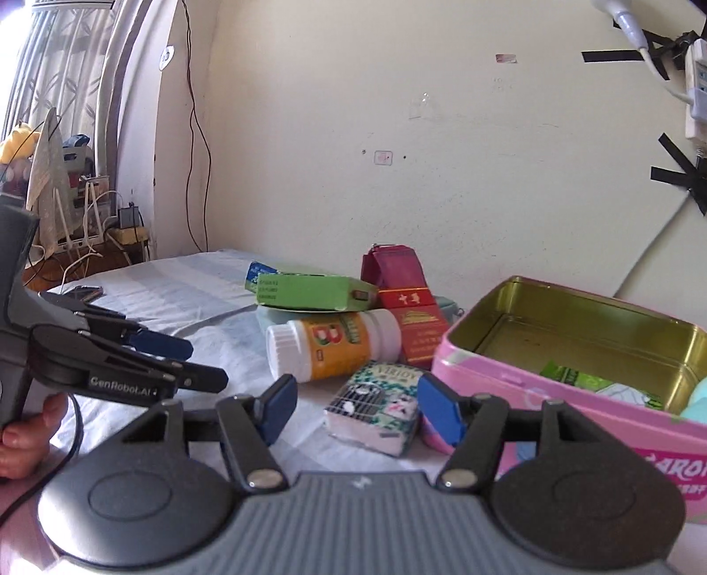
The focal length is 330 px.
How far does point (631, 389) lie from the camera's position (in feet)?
0.68

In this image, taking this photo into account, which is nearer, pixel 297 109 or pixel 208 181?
pixel 297 109

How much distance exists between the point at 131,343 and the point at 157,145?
0.71 m

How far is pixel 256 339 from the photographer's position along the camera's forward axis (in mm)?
330

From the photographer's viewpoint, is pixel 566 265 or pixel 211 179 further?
pixel 211 179

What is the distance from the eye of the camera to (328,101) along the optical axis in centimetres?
52.3

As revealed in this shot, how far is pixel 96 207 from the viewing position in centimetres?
60.8

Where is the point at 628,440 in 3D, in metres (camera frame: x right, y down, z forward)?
(0.143, 0.073, 0.121)

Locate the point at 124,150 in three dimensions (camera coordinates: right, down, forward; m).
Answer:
(-0.776, -0.502, 0.777)

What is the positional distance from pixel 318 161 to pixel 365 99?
0.487ft

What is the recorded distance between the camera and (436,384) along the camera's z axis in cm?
12.5

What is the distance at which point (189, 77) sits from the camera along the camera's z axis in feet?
2.09

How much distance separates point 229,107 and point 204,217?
310mm

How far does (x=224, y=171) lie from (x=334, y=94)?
369mm

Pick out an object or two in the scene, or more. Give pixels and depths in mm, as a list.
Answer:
- patterned small box (376, 407): 202 mm
- green snack bag (579, 378): 235 mm
- white-capped orange bottle (332, 350): 250 mm
- red box (413, 323): 299 mm
- green box (309, 292): 252 mm

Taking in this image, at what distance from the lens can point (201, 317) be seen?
1.205ft

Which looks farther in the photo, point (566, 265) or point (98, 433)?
point (566, 265)

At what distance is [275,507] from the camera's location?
0.05 meters
